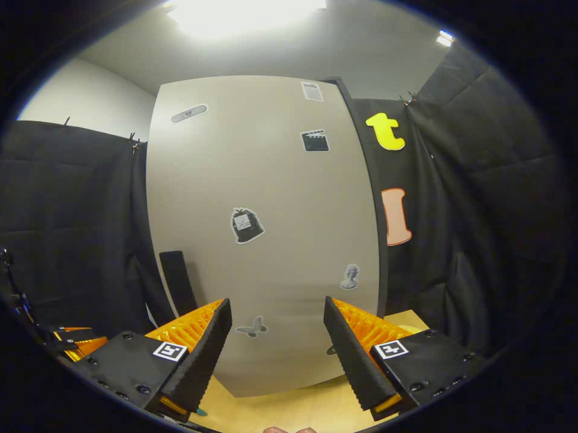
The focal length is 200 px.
**Is the spot at <238, 102> or the spot at <163, 305> the nearer one?**
spot at <238, 102>

**How far away from the viewer does the spot at <215, 147> sit (meters)? Number only.**
0.253

**Can you measure the spot at <163, 305> to the spot at <227, 180> (meters)? Number only.**
0.862

**Can you tell me whether the spot at <227, 180> or the spot at <319, 95> is closer to the camera?**
spot at <227, 180>

**how about the spot at <268, 233>, is it farther than 0.48 m from the camera**
No

**Let me know the depth of the spot at <398, 289>. (Unit: meters) Number only.**
0.802

